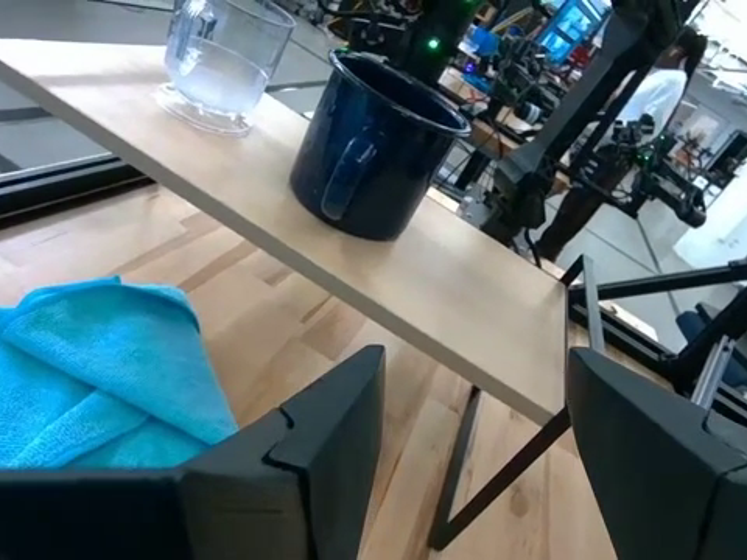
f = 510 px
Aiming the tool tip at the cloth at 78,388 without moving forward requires 22.4 centimetres to the left and 10.3 centimetres down.
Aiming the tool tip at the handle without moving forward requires 5.7 centimetres to the left and 2.7 centimetres up.
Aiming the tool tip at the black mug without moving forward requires 4.1 centimetres to the left and 4.2 centimetres up.
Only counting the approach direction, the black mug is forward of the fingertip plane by 20.1 centimetres.
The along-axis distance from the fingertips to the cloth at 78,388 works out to 15.9 centimetres.
